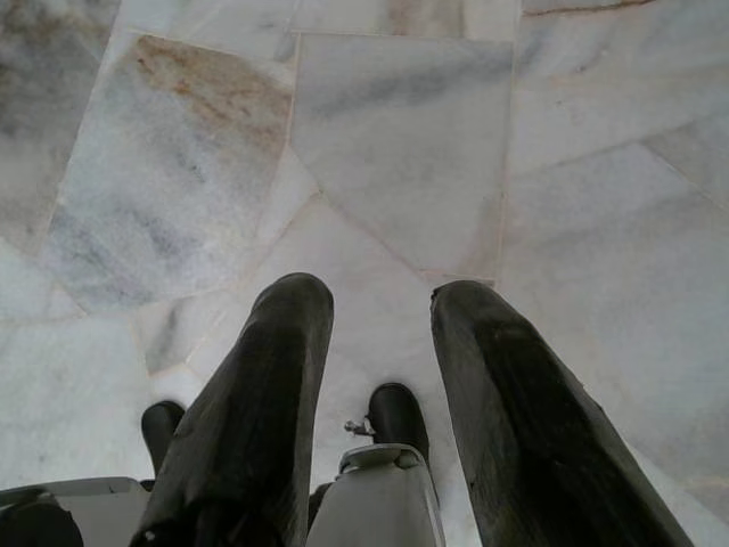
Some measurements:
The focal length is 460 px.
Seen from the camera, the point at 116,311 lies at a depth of 26.2 inches.
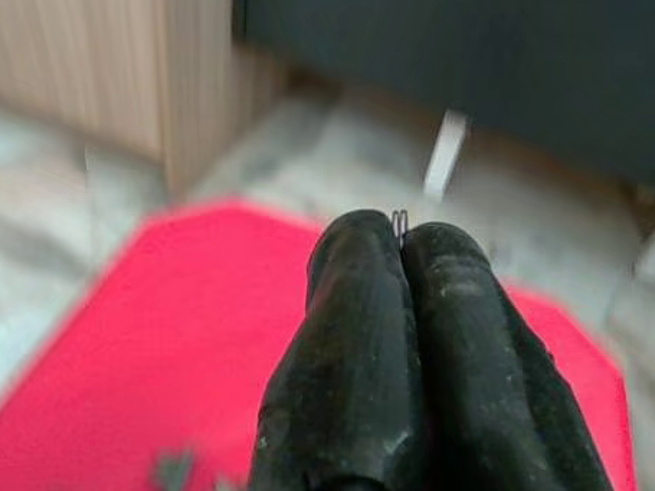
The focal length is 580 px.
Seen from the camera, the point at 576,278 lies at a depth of 36.7 inches.
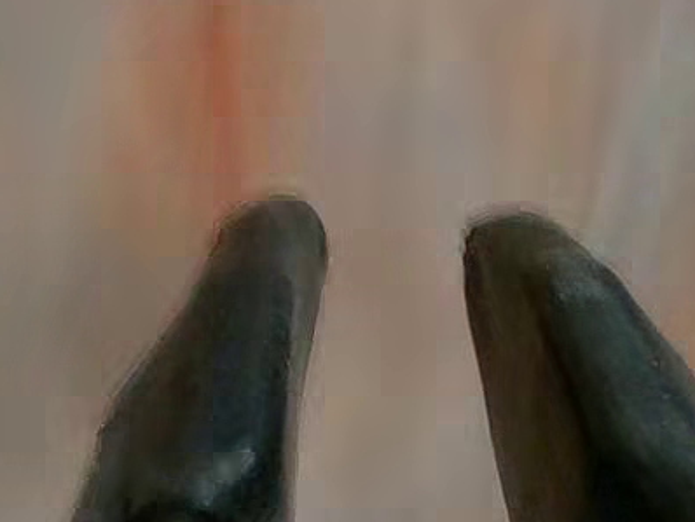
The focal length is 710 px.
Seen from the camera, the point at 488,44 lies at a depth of 4.9 inches.
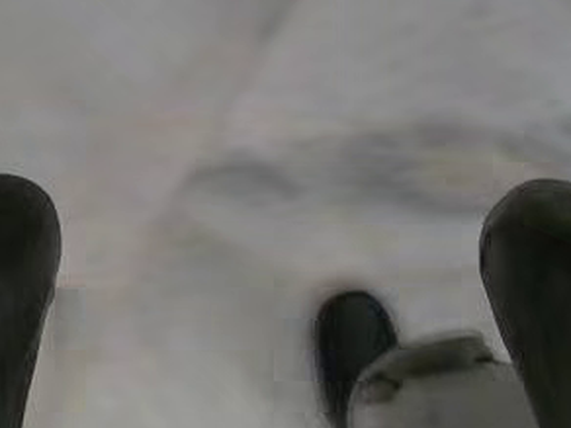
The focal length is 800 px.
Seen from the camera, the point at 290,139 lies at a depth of 25.4 inches.
